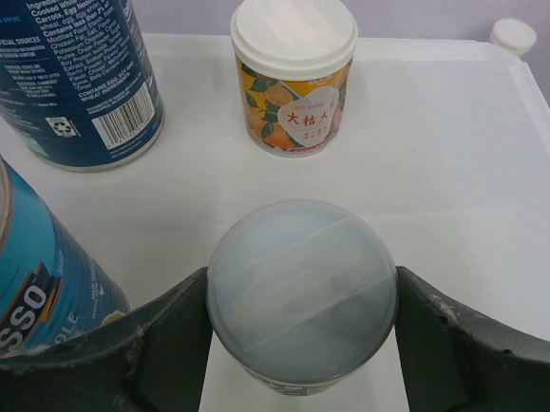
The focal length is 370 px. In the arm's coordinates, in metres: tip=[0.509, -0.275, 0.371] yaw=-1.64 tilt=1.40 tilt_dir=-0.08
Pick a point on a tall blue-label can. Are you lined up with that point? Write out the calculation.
Tall blue-label can: at (81, 100)
Where the gripper would land if it went straight down: (303, 275)
Error right in the image: about -0.109 m
Error up in the image: about 0.085 m
Image right, in the arm's axes = (cos(yaw), sin(yaw)) = (cos(-1.64), sin(-1.64)) = (-0.069, -0.998)
Image up, in the arm's axes = (-sin(yaw), cos(yaw)) = (0.998, -0.069)
Move = error right * image right + error up * image up = -0.109 * (-0.069, -0.998) + 0.085 * (0.998, -0.069) = (0.092, 0.103) m
New position = tip + move = (0.509, -0.275) + (0.092, 0.103) = (0.601, -0.172) m
Length of the move = sqrt(0.092^2 + 0.103^2) = 0.138 m
Lined up (within 0.02 m)? 0.138 >= 0.02, so no
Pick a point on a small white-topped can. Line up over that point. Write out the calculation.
Small white-topped can: at (294, 45)
Where the gripper would land if it went straight down: (303, 275)
Error right in the image: about -0.007 m
Error up in the image: about 0.111 m
Image right, in the arm's axes = (cos(yaw), sin(yaw)) = (cos(-1.64), sin(-1.64)) = (-0.069, -0.998)
Image up, in the arm's axes = (-sin(yaw), cos(yaw)) = (0.998, -0.069)
Move = error right * image right + error up * image up = -0.007 * (-0.069, -0.998) + 0.111 * (0.998, -0.069) = (0.111, -0.001) m
New position = tip + move = (0.509, -0.275) + (0.111, -0.001) = (0.620, -0.276) m
Length of the move = sqrt(0.111^2 + (-0.001)^2) = 0.111 m
Already lined up (within 0.02 m)? 0.111 >= 0.02, so no
